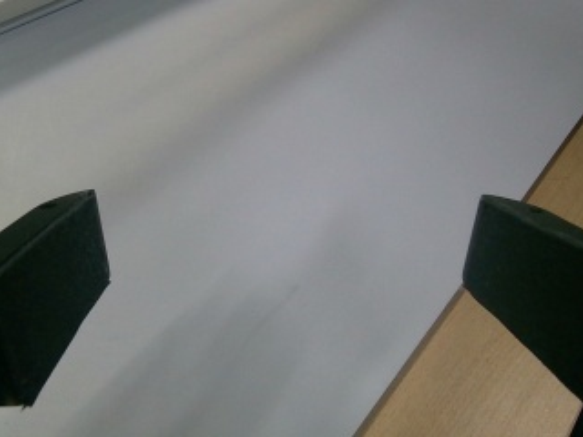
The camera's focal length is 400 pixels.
**Give me the depth of point (8,44).**
19.3cm

**The mat at (283,182) closer than 30cm to the lens? Answer yes or no.**
yes

**How far from the camera would you say point (70,233) is?**
7.9cm

**How far away from the viewer does point (476,40) sit?**
24.7cm

